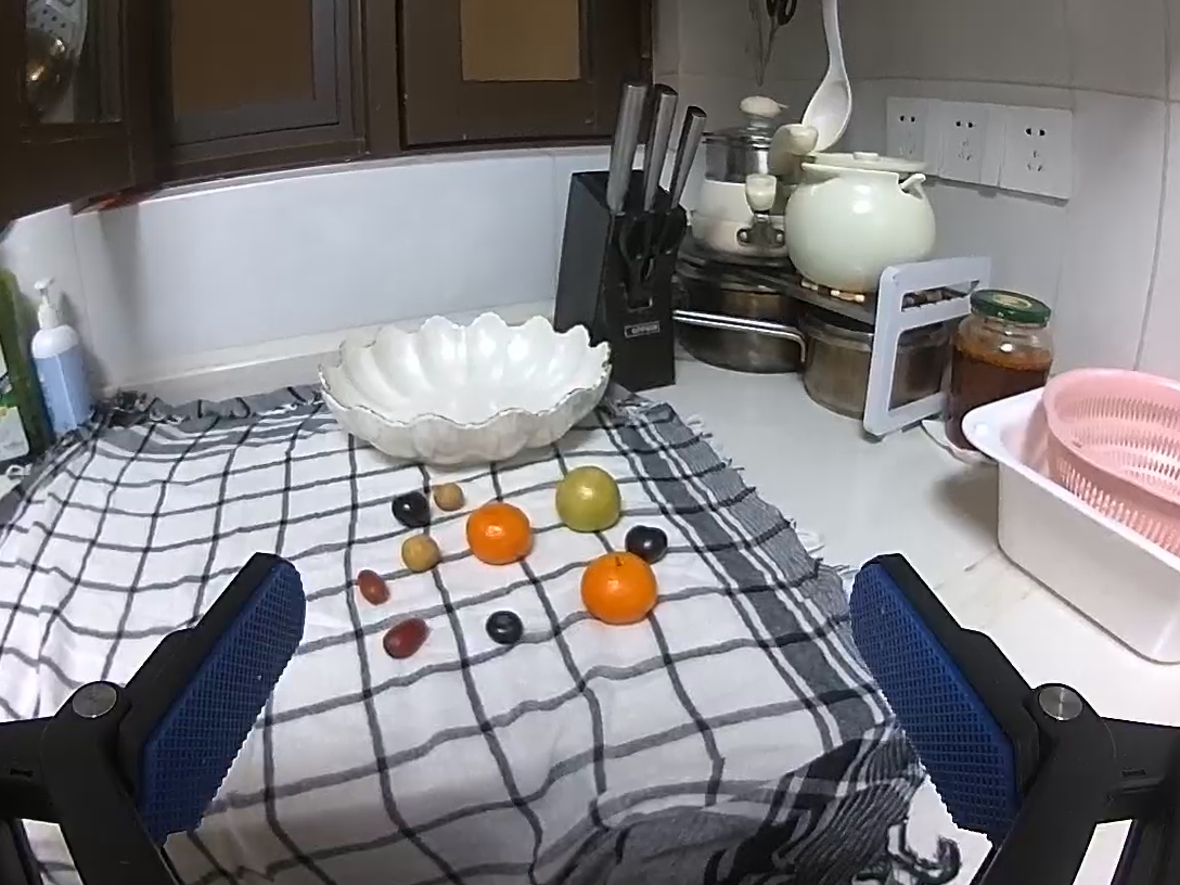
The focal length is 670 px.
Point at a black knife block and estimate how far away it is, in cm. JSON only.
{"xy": [619, 260], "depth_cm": 67.7}
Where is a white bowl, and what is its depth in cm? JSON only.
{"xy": [445, 392], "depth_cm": 71.3}
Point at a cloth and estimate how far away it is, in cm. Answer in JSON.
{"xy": [457, 828], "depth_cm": 27.7}
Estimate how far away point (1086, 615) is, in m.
0.332
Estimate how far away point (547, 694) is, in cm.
33.1
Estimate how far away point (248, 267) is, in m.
0.696
